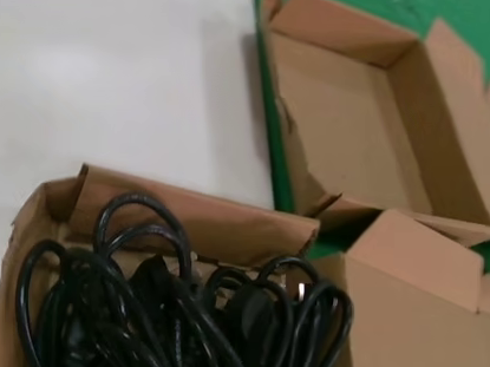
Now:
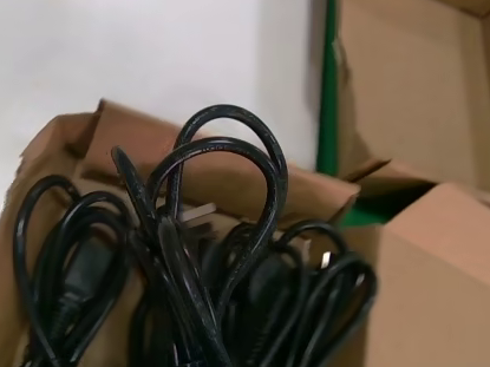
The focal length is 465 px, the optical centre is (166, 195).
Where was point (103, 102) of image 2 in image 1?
[86, 166]
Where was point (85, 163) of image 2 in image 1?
[70, 225]
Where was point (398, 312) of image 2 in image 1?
[371, 330]
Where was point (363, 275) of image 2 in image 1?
[336, 299]
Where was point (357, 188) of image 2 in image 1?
[317, 222]
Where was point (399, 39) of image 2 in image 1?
[325, 91]
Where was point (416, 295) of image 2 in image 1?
[383, 313]
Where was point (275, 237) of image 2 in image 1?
[253, 277]
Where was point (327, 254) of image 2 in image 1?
[302, 284]
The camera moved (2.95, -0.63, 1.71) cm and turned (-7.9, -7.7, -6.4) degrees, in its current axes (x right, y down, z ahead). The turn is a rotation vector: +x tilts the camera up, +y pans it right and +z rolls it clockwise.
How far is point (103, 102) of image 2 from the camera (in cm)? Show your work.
Match in image 1: (86, 166)
Lens distortion: small
Corrected for the turn = (86, 166) rotated by (7.9, 7.7, 6.4) degrees = (156, 96)
Parallax in x = 156 - 103 = 53 px
Pixels from centre = 156 - 166 = -10 px
Depth = (focal length × move right - pixels from centre × move ahead) / parallax = (465 × 2.95 - (-10) × 1.71) / 53 = (1371.75 - (-17.1)) / 53 = 1388.85 / 53 = 26.2 cm
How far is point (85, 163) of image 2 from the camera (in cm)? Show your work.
Match in image 1: (70, 225)
Lens distortion: small
Corrected for the turn = (70, 225) rotated by (7.9, 7.7, 6.4) degrees = (134, 154)
Parallax in x = 134 - 85 = 49 px
Pixels from centre = 134 - 166 = -32 px
Depth = (focal length × move right - pixels from centre × move ahead) / parallax = (465 × 2.95 - (-32) × 1.71) / 49 = (1371.75 - (-54.72)) / 49 = 1426.47 / 49 = 29.1 cm
